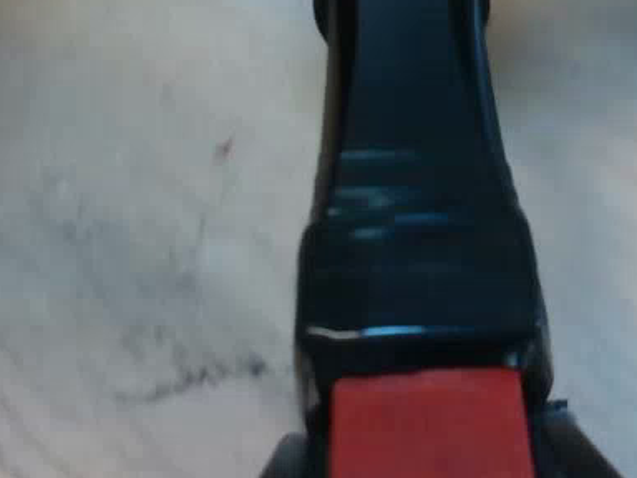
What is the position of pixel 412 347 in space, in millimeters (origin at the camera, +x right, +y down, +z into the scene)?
(9, 11, 99)

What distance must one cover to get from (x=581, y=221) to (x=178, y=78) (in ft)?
0.35

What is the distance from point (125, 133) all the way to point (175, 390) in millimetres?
71

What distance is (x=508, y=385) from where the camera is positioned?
96 mm

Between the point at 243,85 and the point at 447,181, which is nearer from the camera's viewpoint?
the point at 447,181

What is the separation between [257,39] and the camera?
26.8cm

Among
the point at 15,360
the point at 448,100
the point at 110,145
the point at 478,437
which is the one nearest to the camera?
the point at 478,437

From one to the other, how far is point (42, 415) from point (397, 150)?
0.13 meters

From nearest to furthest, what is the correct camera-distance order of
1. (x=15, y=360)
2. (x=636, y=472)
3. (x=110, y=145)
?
(x=636, y=472), (x=15, y=360), (x=110, y=145)

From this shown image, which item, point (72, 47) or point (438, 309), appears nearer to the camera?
point (438, 309)

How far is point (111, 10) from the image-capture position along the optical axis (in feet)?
0.91

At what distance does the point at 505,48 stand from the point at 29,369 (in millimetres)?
139

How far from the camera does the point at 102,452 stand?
0.21m

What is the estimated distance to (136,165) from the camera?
248 millimetres

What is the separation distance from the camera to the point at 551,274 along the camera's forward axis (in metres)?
0.22

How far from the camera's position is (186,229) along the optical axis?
23.7 cm

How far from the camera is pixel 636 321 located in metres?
0.21

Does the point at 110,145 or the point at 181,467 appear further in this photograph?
the point at 110,145

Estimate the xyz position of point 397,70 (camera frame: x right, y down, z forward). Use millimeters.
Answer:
(9, -20, 122)

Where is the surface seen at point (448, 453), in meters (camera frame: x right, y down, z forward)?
(0.012, 0.020, 0.093)

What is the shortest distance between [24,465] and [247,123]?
95 millimetres

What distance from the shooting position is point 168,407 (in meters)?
0.21

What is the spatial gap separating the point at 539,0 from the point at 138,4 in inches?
4.20
